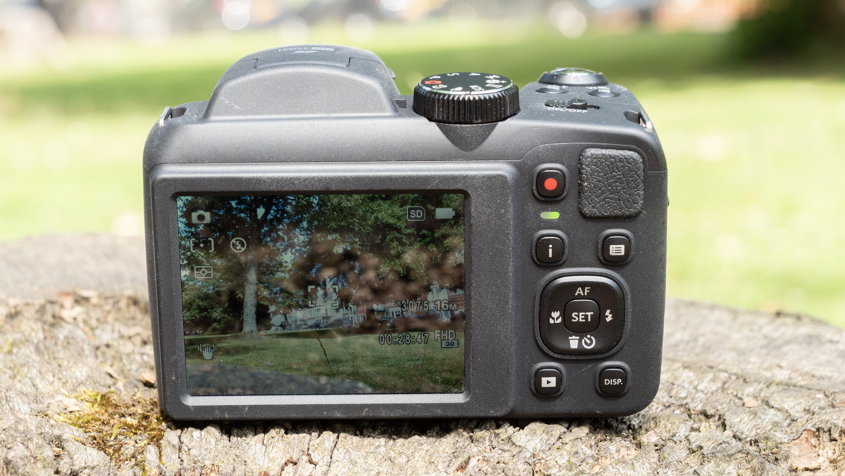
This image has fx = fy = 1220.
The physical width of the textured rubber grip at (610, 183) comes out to 14 mm.
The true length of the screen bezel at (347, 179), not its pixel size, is 78 mm.
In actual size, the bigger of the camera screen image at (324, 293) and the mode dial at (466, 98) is the camera screen image.
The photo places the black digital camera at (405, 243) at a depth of 267 mm.
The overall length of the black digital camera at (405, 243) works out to 112 mm.
